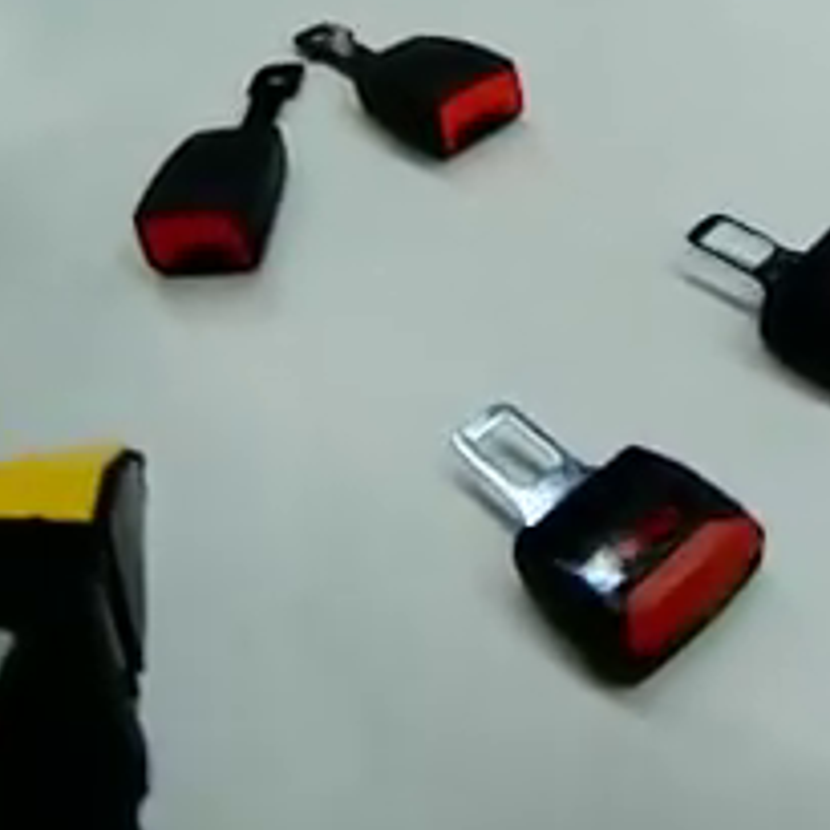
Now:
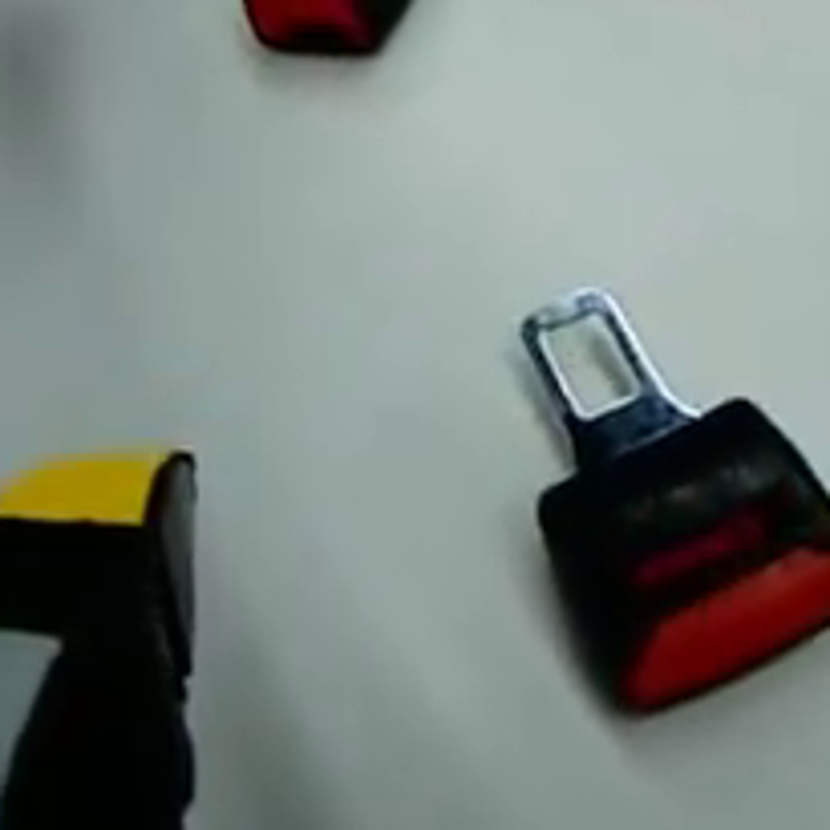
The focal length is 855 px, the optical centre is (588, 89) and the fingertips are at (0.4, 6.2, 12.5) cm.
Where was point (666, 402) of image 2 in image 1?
[576, 462]
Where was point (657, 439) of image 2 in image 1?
[580, 485]
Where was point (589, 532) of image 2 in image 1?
[553, 559]
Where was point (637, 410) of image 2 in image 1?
[558, 472]
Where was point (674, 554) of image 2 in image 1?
[624, 545]
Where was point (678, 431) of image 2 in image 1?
[593, 476]
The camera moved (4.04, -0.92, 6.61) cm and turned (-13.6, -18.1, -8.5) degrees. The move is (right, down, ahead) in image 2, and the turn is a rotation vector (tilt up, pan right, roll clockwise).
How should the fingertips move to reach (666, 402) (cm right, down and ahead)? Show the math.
In image 1: (576, 462)
Lens distortion: too large to triangulate
Estimated depth ~ 16.2 cm
Right of the camera ~ 1.5 cm
Down from the camera ~ 6.3 cm
From the fingertips = (right, down, depth) - fingertips = (1.5, 6.3, 16.2) - (0.4, 6.2, 12.5) = (1.1, 0.1, 3.7) cm
Between the fingers? no
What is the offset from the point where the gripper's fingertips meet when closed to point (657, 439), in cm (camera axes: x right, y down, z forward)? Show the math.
In image 1: (580, 485)
Lens distortion: too large to triangulate
Estimated depth ~ 14.3 cm
Right of the camera ~ 1.2 cm
Down from the camera ~ 6.2 cm
From the fingertips = (right, down, depth) - fingertips = (1.2, 6.2, 14.3) - (0.4, 6.2, 12.5) = (0.8, 0.0, 1.8) cm
Between the fingers? no
